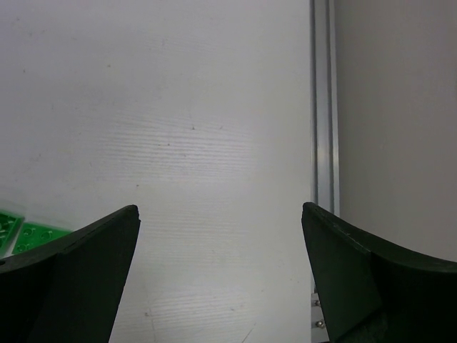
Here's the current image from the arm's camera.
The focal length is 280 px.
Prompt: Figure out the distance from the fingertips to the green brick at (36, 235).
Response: 23.2 cm

